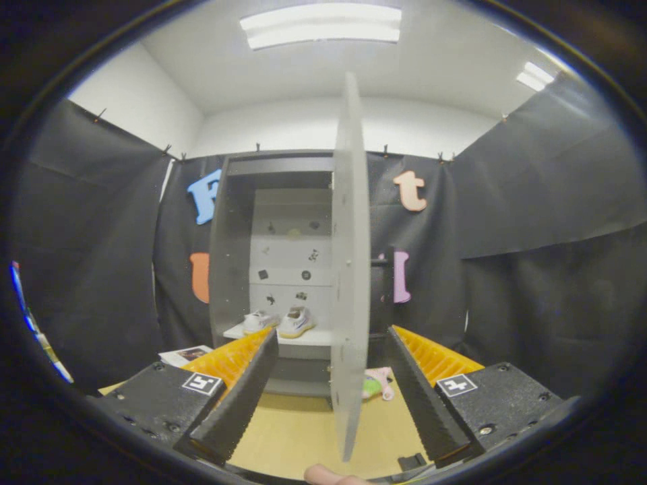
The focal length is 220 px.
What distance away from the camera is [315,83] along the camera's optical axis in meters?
1.482

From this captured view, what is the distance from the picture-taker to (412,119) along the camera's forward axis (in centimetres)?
138.8

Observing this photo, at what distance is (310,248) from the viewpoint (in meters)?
0.835

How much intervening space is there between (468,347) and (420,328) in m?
0.333

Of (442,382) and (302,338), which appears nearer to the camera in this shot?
(442,382)

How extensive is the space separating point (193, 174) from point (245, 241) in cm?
75.2

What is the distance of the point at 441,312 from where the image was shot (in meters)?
0.966

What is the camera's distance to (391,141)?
4.310 ft

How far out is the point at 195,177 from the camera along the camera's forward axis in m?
1.092

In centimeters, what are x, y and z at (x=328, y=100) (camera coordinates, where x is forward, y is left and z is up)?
(156.6, -3.3, 148.5)

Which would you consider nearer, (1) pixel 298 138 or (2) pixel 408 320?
(2) pixel 408 320

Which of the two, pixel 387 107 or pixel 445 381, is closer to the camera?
pixel 445 381

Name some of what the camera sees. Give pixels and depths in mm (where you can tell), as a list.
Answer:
- cabinet door (350, 269)
- pink-green toy (376, 385): 609 mm
- white shoes (299, 322)
- shoe cabinet (269, 269): 819 mm

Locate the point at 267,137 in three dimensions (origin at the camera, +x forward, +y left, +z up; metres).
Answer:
(1.494, 0.446, 0.953)

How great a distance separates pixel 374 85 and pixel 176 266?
2.216 metres

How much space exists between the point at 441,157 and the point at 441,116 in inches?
30.38

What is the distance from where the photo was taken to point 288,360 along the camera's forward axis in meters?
0.734

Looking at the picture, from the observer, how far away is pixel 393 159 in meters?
1.184
